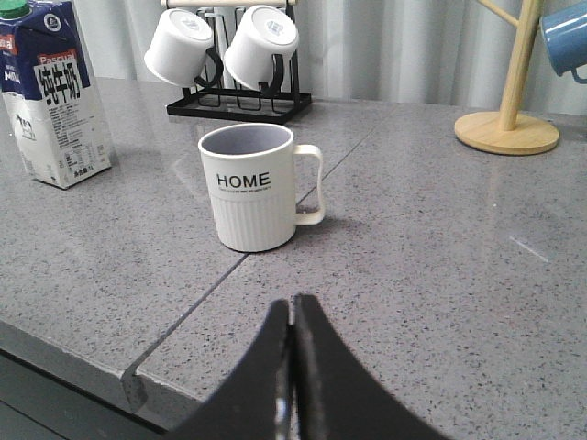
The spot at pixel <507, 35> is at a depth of 66.7 centimetres.
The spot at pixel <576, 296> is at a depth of 33.4 centimetres.
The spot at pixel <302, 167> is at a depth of 55.9 centimetres.
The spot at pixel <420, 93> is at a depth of 76.9 centimetres.
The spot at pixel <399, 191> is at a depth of 49.1 centimetres.
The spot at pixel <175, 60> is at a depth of 69.8 centimetres.
